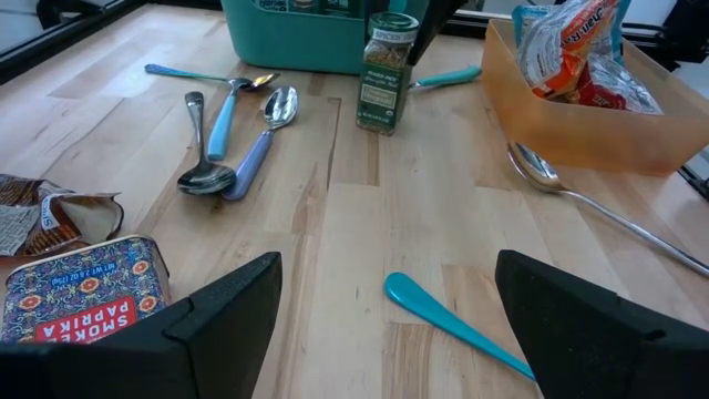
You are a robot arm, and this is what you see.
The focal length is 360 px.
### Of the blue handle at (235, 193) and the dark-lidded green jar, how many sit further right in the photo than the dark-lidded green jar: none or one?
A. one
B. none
B.

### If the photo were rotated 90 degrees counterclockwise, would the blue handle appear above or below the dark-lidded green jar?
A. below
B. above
A.

